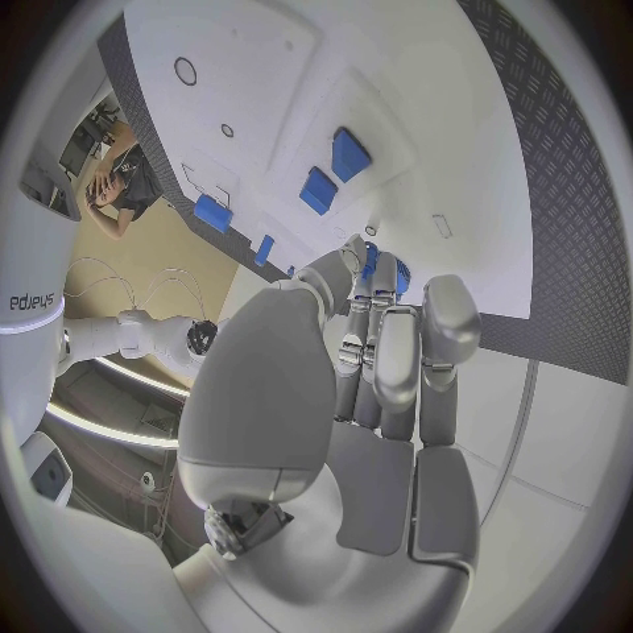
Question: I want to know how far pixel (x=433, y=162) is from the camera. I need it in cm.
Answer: 7.3

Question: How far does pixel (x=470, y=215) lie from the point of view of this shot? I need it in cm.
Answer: 8.5

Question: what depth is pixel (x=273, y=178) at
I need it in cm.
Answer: 15.0

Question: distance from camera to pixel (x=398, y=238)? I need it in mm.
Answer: 139

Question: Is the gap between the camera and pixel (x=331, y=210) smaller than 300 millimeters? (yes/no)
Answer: Yes

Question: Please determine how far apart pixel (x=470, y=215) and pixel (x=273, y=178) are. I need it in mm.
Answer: 166

